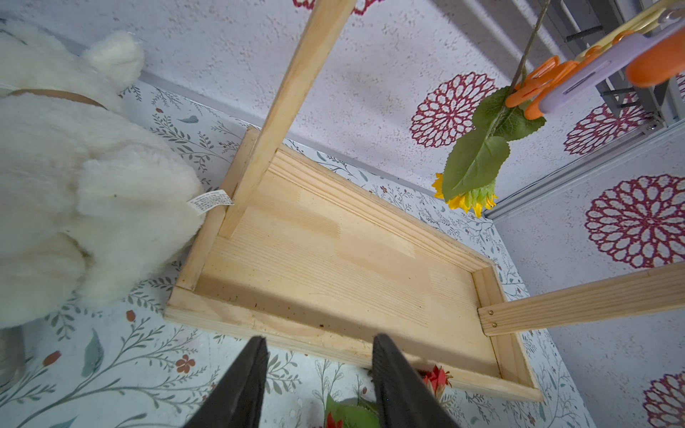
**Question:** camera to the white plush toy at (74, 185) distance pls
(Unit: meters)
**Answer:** Close to 0.139 meters.

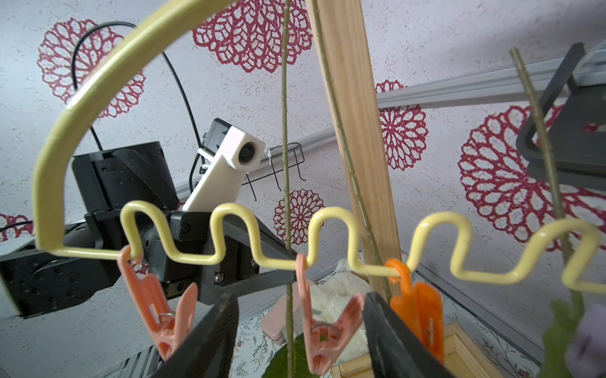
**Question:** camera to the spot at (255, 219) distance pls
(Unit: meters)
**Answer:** Close to 0.121 meters.

